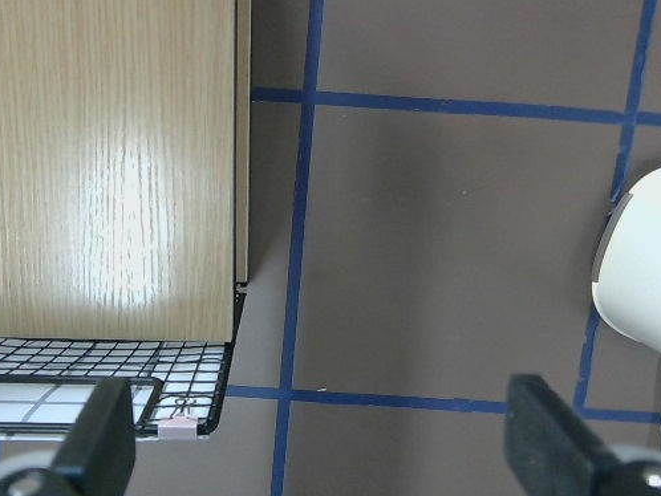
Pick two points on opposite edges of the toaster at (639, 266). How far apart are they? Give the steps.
Actual size: about 12.4 cm
Endpoints: (639, 179), (639, 342)
Size in the image = 342 - 179 = 163 px
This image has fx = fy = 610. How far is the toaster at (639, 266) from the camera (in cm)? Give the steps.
Depth = focal length * actual size / size in the image = 610 * 12.4 / 163 = 46.4 cm
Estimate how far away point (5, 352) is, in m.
0.431
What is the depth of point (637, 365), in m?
0.487
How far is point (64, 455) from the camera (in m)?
0.111
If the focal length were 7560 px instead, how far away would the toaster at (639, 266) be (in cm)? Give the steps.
Depth = focal length * actual size / size in the image = 7560 * 12.4 / 163 = 575.1 cm
